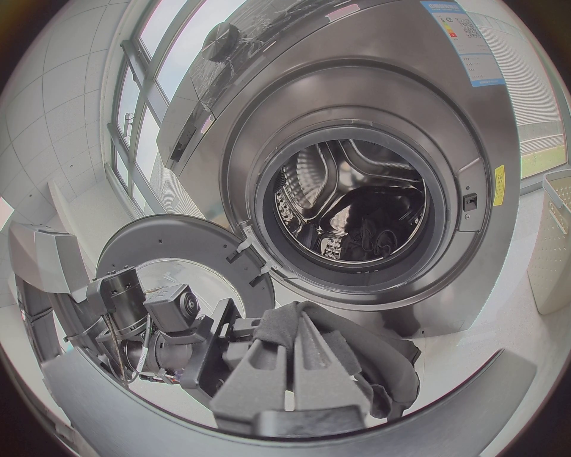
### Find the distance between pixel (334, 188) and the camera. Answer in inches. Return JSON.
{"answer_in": 19.0}

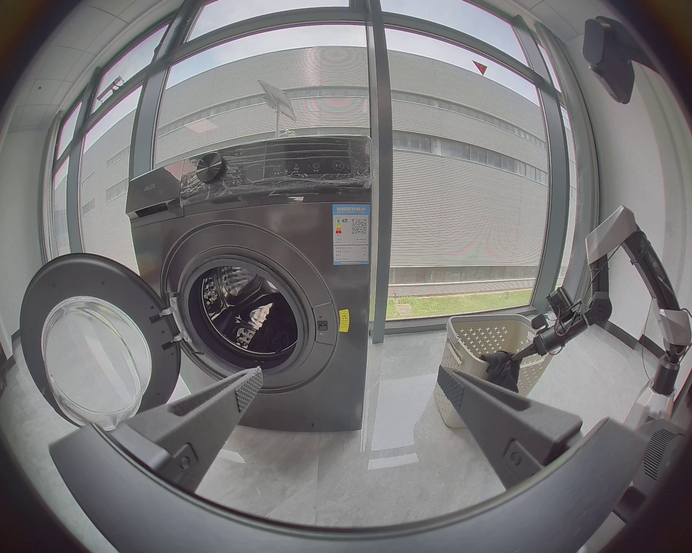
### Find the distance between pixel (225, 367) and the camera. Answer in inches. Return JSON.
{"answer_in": 16.9}

